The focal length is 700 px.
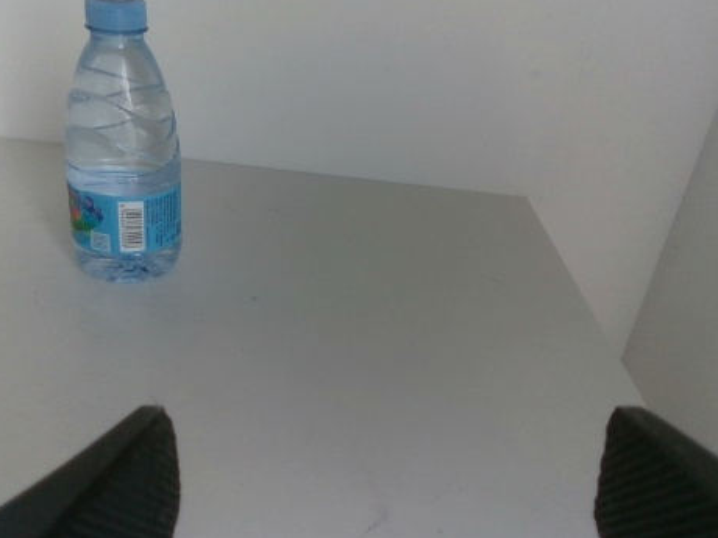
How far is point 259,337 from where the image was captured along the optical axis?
41.1 centimetres

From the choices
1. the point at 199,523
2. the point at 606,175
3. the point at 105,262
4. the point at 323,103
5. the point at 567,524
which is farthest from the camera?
the point at 606,175

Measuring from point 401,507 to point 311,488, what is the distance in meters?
0.040

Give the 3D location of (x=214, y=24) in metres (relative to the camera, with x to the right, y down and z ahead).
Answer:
(-0.119, -0.202, 0.580)

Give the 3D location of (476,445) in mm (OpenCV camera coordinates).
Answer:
(58, 88, 352)

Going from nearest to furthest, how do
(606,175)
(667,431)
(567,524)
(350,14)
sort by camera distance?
1. (667,431)
2. (567,524)
3. (350,14)
4. (606,175)

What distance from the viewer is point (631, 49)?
2.001 feet

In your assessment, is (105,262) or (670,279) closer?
(105,262)

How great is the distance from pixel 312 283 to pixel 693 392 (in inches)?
14.93

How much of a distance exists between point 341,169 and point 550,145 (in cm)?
19.3

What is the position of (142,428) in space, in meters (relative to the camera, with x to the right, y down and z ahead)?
(-0.032, 0.024, 0.104)

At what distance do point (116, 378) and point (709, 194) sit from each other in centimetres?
53.3

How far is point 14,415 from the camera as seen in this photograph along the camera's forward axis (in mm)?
327

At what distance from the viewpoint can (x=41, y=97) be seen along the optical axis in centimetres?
60.3

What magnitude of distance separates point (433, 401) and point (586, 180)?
1.234 feet

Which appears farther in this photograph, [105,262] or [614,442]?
[105,262]

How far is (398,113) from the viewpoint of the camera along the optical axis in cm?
62.9

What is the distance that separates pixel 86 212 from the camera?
419 mm

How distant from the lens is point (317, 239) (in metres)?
0.540

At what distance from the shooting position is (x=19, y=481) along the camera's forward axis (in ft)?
0.962

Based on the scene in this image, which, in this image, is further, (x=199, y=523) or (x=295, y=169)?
(x=295, y=169)

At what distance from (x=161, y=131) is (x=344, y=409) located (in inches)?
7.72

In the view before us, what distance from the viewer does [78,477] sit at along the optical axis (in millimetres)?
90
